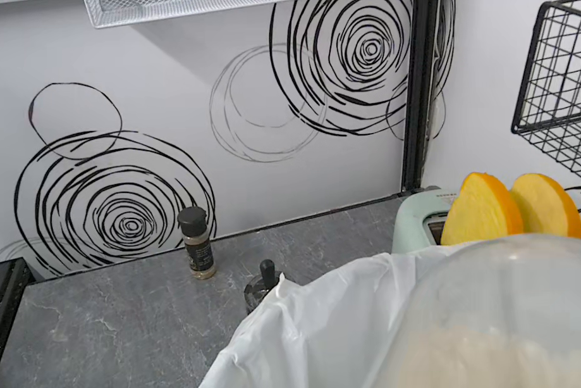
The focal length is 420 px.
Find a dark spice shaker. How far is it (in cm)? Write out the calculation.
Pixel: (195, 222)
Edges: (189, 207), (208, 278)
Size in pixels = √((208 − 189)² + (278 − 207)²) = 73 px
True size ≈ 11.3 cm
Depth = focal length × true size ÷ size in pixels = 420 × 11.3 ÷ 73 = 65.0 cm
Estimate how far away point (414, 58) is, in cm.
73.7
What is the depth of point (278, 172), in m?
0.783
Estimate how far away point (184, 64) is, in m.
0.644
